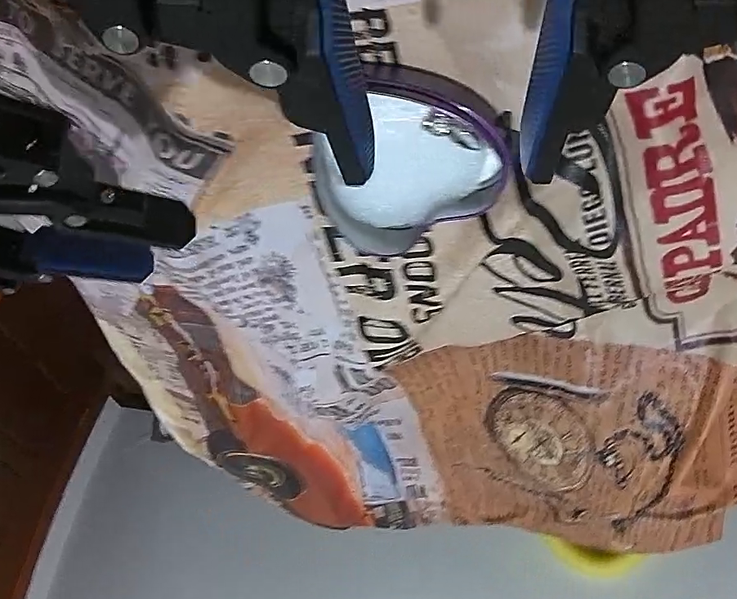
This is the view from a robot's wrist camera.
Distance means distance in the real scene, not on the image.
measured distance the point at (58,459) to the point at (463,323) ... 211.3 centimeters
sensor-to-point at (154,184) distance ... 28.4 centimeters
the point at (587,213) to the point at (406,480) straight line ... 55.6 centimeters
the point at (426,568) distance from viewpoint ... 125.9 centimeters
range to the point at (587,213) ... 25.1 centimeters
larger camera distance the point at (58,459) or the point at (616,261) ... the point at (58,459)
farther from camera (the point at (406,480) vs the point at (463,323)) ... the point at (406,480)
